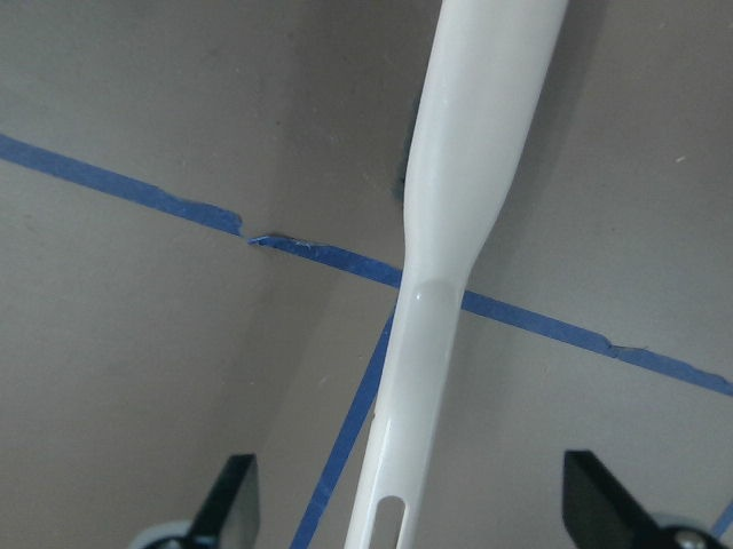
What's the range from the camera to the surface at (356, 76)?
Depth: 9 inches.
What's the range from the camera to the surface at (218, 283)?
Depth: 10 inches.
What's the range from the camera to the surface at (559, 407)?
Depth: 11 inches.
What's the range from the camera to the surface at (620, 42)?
Depth: 9 inches.
